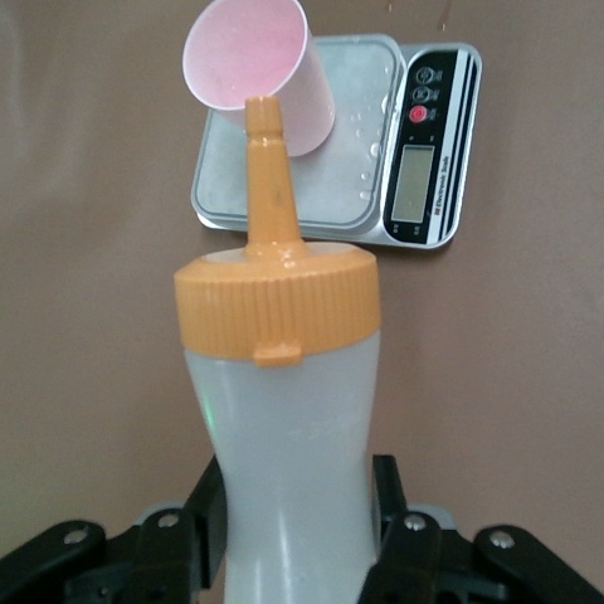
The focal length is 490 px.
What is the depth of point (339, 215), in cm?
33.3
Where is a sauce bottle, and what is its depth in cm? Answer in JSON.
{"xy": [291, 415], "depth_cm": 10.9}
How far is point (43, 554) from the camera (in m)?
0.102
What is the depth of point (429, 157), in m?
0.334
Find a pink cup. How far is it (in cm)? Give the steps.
Pixel: (258, 69)
Edge pixels: (198, 98), (319, 56)
Size in the image = √((319 − 198)² + (98 − 56)²) = 128 px
Real size ≈ 7.3 cm
Depth = focal length × real size ÷ size in the image = 490 × 7.3 ÷ 128 = 27.9 cm
